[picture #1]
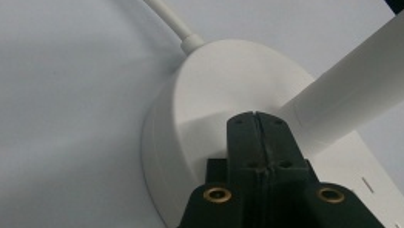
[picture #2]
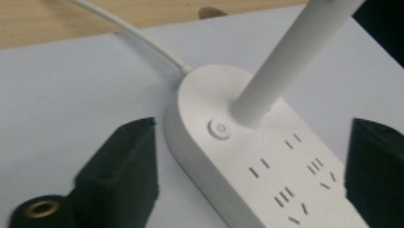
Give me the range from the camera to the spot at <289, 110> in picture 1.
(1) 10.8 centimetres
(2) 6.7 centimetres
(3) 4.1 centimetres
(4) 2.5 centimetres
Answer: 1
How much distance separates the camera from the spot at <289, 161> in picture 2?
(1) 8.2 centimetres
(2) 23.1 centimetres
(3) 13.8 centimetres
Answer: 2
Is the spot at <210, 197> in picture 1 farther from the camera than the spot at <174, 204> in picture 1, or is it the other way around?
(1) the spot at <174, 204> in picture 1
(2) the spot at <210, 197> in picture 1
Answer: 1
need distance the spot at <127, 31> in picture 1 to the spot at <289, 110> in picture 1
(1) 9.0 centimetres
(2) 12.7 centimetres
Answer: 1
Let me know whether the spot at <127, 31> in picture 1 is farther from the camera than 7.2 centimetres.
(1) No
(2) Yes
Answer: 2
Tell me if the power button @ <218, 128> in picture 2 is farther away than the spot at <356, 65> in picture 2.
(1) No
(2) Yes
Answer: 1
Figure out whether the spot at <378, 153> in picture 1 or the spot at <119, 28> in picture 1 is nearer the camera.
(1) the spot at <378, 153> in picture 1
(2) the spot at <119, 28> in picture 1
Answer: 2
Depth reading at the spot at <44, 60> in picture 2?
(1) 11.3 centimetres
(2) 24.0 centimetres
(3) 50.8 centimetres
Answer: 2
